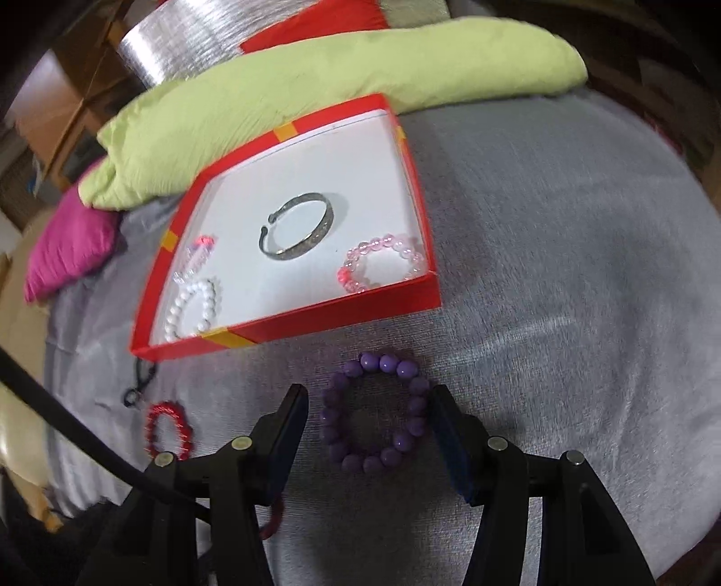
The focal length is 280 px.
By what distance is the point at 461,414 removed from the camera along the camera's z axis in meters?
0.09

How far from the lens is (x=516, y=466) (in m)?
0.06

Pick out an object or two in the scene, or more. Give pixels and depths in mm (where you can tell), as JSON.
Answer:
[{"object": "red box", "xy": [315, 315], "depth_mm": 138}, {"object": "purple bead bracelet", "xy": [376, 416]}, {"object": "pink bead bracelet", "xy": [381, 264]}, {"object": "pink cushion", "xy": [67, 243]}, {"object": "red bead bracelet", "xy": [168, 428]}, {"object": "silver bangle", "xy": [297, 232]}]

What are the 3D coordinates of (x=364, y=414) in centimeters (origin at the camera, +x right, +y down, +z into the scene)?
(-0.1, 4.7, 12.9)

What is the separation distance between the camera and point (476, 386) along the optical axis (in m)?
0.12

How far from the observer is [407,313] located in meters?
0.14

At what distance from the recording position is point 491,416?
0.11 metres

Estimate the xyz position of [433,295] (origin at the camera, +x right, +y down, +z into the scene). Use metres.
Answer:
(0.032, -0.010, 0.129)

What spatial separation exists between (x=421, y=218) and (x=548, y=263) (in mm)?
78

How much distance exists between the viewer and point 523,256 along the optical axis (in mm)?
138

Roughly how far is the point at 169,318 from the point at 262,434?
19.2 cm

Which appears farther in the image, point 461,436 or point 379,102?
point 379,102

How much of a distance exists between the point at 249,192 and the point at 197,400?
0.21 m

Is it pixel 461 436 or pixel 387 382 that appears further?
pixel 387 382

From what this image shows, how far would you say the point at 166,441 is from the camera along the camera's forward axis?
158 millimetres

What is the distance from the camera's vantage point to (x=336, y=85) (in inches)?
8.99

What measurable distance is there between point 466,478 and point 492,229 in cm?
14.0

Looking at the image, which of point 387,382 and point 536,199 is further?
point 536,199
